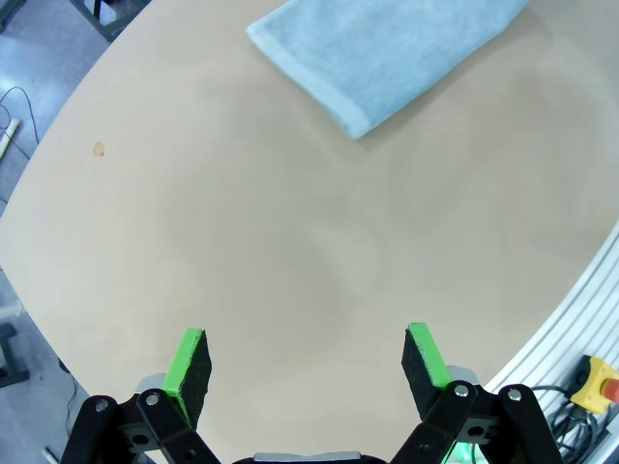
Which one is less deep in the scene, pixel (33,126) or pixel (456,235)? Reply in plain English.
From the camera's viewpoint, the closer of pixel (33,126) and pixel (456,235) is pixel (456,235).
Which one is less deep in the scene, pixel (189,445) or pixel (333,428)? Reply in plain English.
From the camera's viewpoint, the closer of pixel (189,445) and pixel (333,428) is pixel (189,445).
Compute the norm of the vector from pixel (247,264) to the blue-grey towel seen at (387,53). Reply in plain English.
The segment joining pixel (247,264) and the blue-grey towel seen at (387,53) has a length of 0.253 m.
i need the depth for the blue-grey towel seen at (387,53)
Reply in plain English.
The depth of the blue-grey towel seen at (387,53) is 0.312 m.
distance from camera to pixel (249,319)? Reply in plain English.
The distance between the lens and pixel (249,319) is 0.340 m.
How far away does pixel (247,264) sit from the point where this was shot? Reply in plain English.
Pixel (247,264) has a depth from the camera of 0.338 m.
